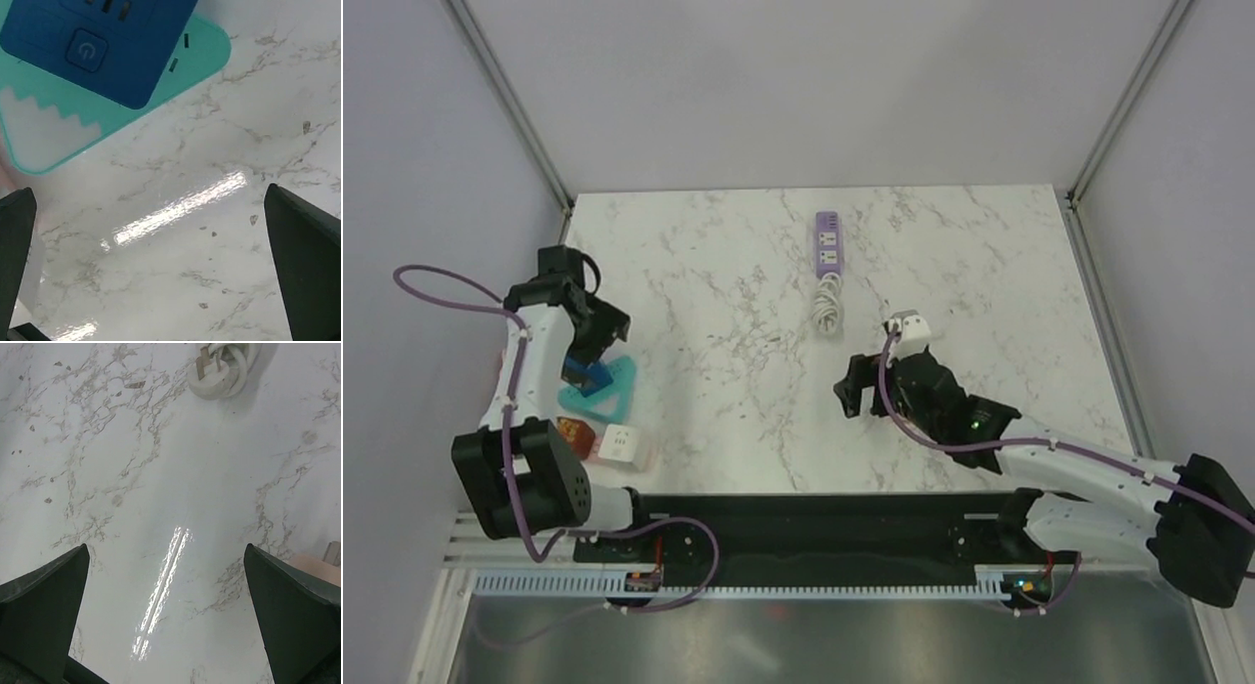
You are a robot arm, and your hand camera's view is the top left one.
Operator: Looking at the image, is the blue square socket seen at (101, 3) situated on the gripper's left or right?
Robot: left
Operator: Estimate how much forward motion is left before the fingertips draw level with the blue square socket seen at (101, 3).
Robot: 4.8 cm
